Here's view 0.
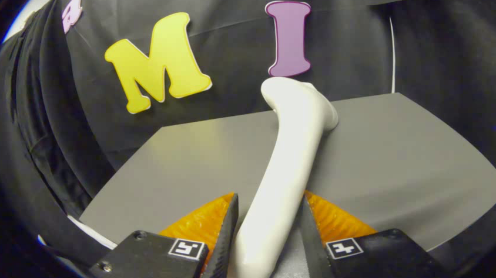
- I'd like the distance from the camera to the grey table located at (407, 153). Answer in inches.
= 5.2
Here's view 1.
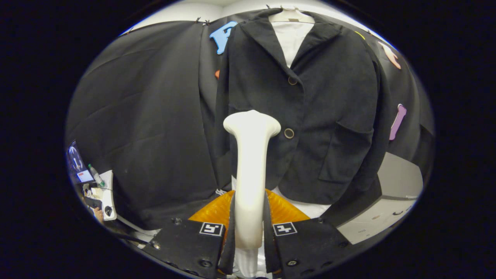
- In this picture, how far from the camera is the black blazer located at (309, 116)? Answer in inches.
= 8.6
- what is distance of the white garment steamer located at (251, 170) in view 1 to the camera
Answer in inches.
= 5.0
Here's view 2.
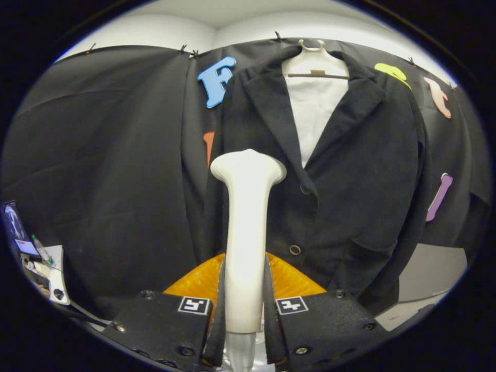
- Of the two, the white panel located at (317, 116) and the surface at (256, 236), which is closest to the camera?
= surface at (256, 236)
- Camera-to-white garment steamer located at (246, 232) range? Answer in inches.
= 4.8
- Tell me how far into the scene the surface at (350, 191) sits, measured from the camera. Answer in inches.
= 8.3
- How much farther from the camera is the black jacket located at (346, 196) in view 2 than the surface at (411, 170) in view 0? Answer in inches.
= 4.0
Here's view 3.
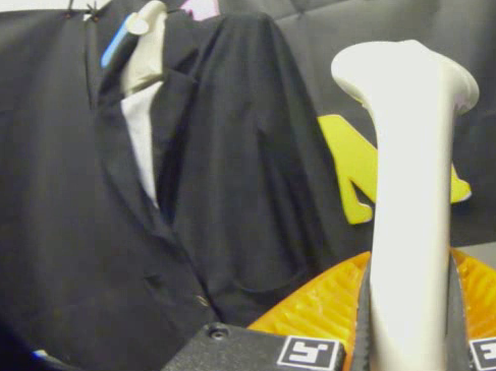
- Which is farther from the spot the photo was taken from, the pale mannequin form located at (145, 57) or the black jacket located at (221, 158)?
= pale mannequin form
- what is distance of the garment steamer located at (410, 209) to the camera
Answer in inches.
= 4.5
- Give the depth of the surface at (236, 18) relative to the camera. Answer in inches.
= 14.9
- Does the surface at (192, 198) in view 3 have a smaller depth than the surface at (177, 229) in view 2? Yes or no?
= Yes.
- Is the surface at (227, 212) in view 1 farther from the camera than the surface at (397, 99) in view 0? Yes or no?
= No.
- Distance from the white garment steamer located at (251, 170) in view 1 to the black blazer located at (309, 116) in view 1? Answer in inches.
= 6.8
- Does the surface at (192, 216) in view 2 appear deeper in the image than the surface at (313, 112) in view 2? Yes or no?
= Yes.
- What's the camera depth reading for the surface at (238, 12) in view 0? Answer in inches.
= 16.5
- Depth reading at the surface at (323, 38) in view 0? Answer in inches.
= 17.1
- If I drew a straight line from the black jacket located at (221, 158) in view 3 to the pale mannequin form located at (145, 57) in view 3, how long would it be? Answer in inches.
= 9.6
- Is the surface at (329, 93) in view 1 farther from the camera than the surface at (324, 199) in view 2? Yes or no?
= No.
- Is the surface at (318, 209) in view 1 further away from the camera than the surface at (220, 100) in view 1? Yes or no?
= No.
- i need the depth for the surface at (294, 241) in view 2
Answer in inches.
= 10.7
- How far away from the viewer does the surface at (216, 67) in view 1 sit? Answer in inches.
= 28.3
